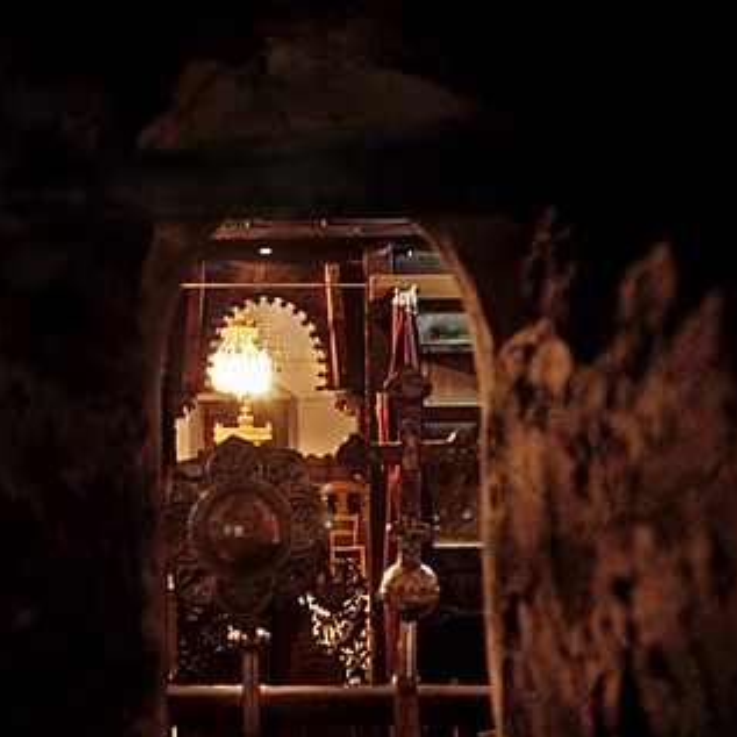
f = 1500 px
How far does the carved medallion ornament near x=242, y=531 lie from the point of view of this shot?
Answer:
Approximately 3.37 m
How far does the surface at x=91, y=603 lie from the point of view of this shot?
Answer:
Approximately 1.75 m
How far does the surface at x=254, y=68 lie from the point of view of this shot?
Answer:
Approximately 1.73 m
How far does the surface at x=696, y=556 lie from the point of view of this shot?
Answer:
Approximately 1.55 m
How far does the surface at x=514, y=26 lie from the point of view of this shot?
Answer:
Approximately 1.60 m
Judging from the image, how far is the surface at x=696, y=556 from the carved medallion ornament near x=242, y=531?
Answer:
Approximately 1.92 m
